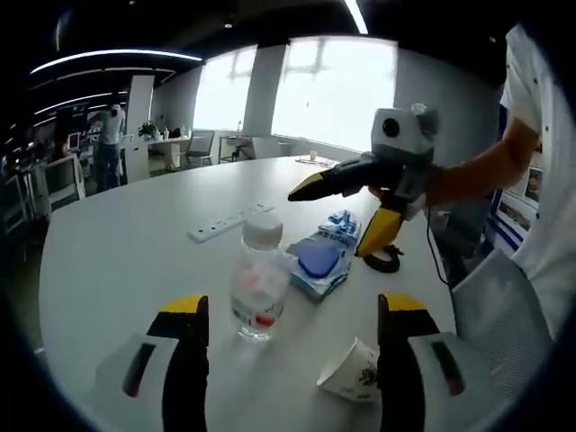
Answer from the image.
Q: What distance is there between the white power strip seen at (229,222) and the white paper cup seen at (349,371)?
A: roughly 43.8 cm
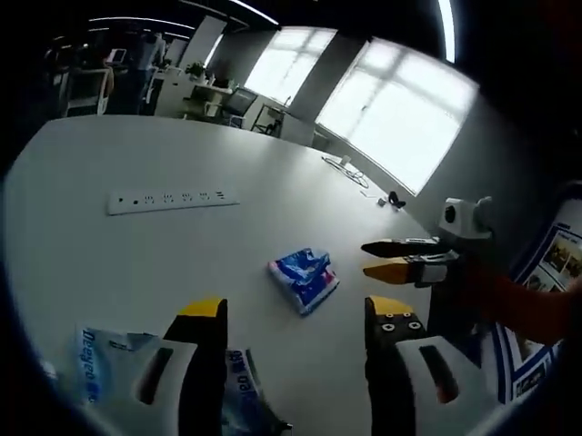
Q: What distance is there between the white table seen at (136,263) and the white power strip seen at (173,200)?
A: roughly 16.7 cm
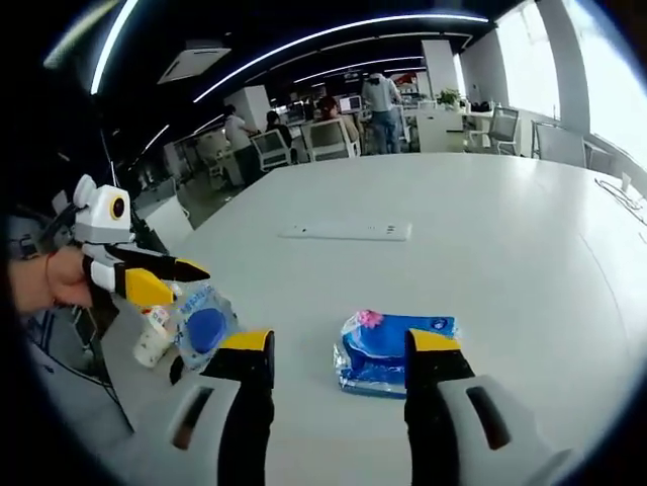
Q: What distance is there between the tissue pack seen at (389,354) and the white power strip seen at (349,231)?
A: roughly 29.3 cm
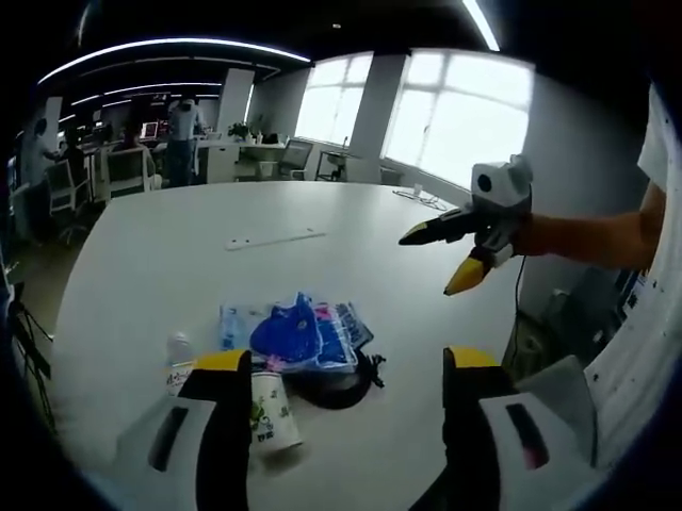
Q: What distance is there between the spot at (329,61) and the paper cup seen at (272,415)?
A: roughly 498.0 cm
